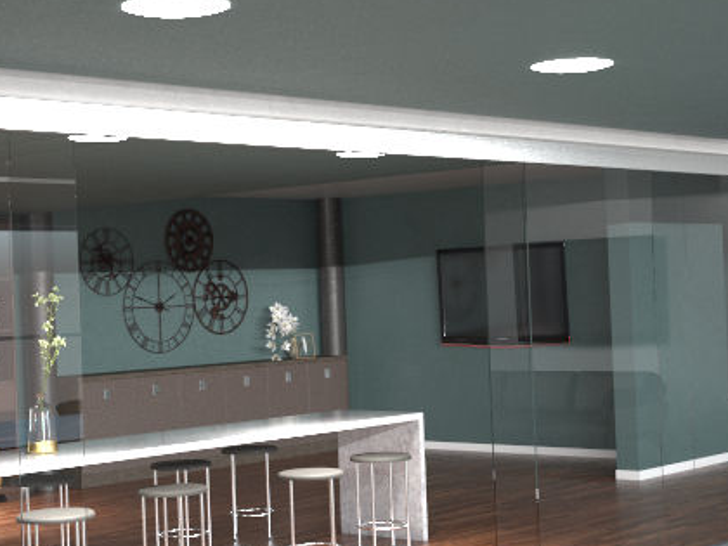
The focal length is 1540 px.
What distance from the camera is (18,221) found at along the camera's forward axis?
14.6 ft

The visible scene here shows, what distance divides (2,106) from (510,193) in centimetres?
249

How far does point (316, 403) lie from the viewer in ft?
43.4

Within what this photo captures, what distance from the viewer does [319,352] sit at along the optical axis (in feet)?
45.5

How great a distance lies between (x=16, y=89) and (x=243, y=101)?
2.92ft

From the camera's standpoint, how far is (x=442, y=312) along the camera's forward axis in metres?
13.0

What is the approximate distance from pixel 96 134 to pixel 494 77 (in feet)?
4.13

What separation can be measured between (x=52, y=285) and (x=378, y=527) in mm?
3788

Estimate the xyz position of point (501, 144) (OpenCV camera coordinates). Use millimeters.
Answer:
(555, -517, 6192)

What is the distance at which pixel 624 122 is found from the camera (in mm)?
6383

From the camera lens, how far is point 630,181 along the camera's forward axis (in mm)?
6936

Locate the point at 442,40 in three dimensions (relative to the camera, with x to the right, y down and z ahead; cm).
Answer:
(21, -62, 411)

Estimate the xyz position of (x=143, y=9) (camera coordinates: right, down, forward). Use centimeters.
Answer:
(-50, -59, 344)

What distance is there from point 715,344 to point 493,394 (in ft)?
5.83

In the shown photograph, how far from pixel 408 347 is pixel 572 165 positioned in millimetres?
6918

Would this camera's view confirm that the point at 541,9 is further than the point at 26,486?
No

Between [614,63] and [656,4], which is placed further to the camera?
[614,63]

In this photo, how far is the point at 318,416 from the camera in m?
8.39

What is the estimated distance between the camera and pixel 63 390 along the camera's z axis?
4560mm

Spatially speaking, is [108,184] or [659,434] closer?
[659,434]

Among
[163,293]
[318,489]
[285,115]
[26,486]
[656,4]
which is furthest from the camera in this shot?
[163,293]

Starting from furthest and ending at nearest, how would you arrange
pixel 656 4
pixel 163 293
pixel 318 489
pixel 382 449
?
1. pixel 163 293
2. pixel 318 489
3. pixel 382 449
4. pixel 656 4

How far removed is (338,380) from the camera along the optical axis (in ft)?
44.1
